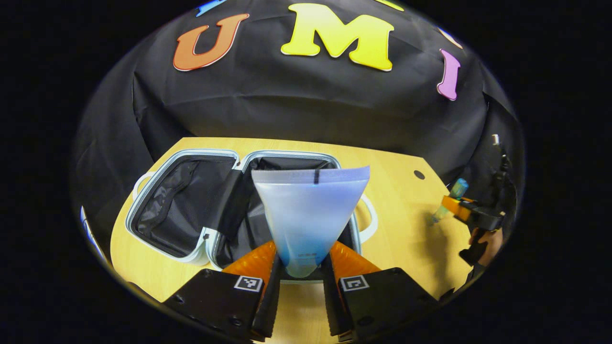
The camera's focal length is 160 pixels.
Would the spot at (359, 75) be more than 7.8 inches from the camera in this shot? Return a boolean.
True
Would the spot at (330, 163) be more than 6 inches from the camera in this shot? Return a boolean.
True
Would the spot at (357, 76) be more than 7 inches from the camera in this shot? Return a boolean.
True
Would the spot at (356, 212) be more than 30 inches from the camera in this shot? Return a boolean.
False
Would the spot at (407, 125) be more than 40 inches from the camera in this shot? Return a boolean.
False
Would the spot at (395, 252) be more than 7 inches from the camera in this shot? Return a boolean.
True
